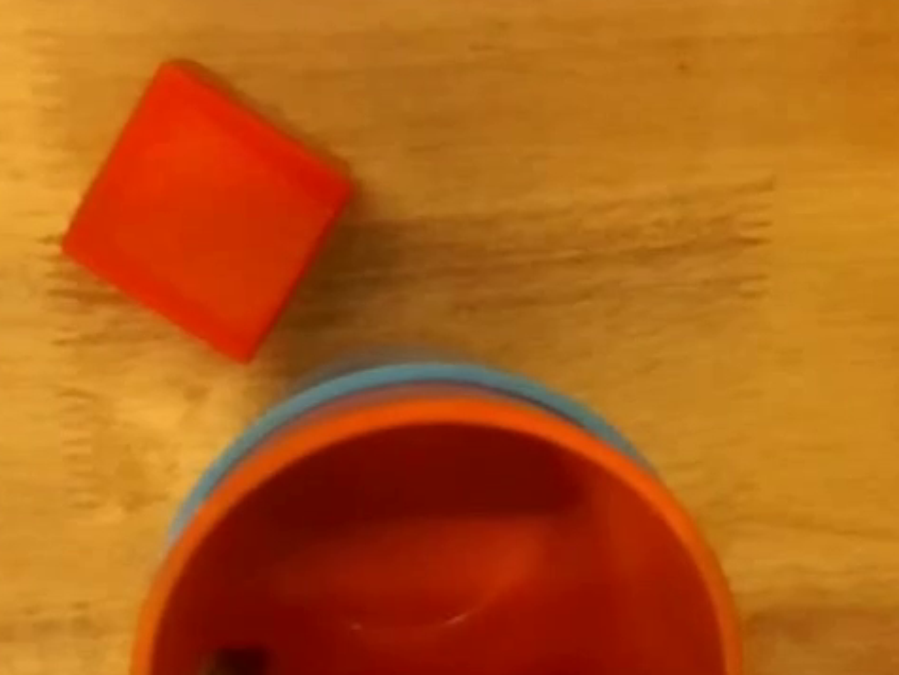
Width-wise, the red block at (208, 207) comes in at 3.7cm.
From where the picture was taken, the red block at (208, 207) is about 23.0cm away.
